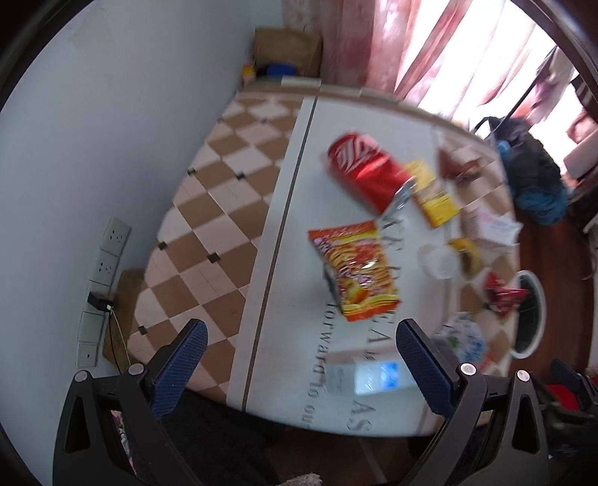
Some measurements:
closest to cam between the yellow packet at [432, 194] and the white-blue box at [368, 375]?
the white-blue box
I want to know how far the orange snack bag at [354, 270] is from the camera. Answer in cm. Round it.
about 24 cm
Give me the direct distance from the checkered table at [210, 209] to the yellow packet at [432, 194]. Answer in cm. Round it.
about 30 cm
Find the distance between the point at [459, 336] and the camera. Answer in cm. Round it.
about 20 cm
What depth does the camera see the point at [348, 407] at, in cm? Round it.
about 21 cm
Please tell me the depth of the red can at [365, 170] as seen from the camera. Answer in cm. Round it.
about 24 cm
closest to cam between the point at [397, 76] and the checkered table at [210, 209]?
the checkered table at [210, 209]
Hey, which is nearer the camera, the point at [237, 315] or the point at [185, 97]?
the point at [237, 315]
